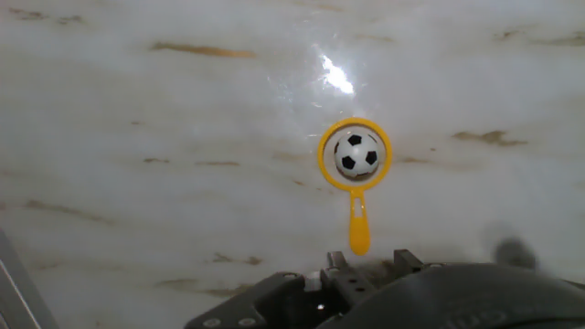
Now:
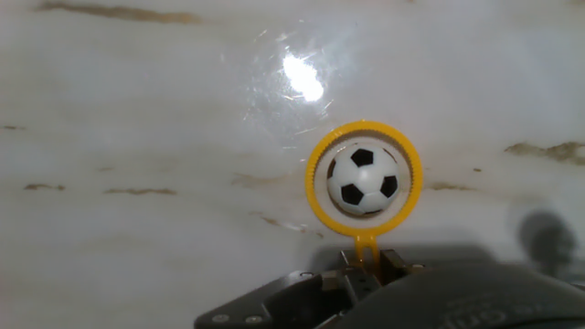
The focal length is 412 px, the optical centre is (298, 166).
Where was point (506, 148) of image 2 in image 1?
[453, 135]
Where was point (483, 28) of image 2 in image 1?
[436, 58]
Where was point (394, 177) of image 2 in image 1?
[374, 152]
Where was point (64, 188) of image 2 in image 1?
[169, 161]
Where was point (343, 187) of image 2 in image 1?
[343, 158]
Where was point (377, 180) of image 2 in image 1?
[364, 153]
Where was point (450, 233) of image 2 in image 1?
[414, 190]
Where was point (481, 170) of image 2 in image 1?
[435, 149]
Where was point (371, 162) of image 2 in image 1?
[360, 142]
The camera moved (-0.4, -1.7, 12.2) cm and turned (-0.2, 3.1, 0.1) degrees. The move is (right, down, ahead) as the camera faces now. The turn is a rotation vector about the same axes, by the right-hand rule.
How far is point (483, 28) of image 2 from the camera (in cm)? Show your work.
Match in image 1: (436, 58)
Lens distortion: small
Without the rotation = (436, 58) rotated by (0.2, -3.1, -0.1) degrees = (412, 58)
Shift in x = 412 - 483 = -71 px
Pixels from centre = 412 - 298 = 114 px
Depth = (focal length · move right - pixels from centre · move ahead) / shift = (412 · (-0.4) - 114 · 12.2) / (-71) = (-164.8 - 1390.8) / (-71) = -1555.6 / (-71) = 21.9 cm
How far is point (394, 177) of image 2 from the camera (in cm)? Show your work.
Match in image 1: (374, 152)
Lens distortion: small
Without the rotation = (374, 152) rotated by (0.2, -3.1, -0.1) degrees = (351, 151)
Shift in x = 351 - 394 = -43 px
Pixels from centre = 351 - 298 = 53 px
Depth = (focal length · move right - pixels from centre · move ahead) / shift = (412 · (-0.4) - 53 · 12.2) / (-43) = (-164.8 - 646.6) / (-43) = -811.4 / (-43) = 18.9 cm
